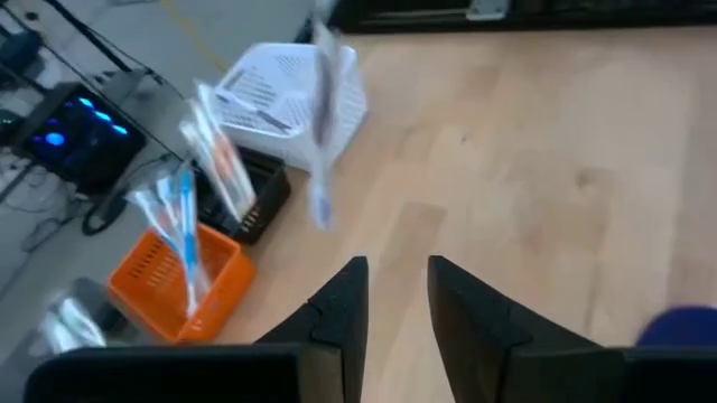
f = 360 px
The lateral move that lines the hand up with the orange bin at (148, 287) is 0.28 m left.
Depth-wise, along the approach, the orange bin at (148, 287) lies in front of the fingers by 0.29 m.
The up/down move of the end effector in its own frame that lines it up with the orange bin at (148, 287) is 0.19 m down.
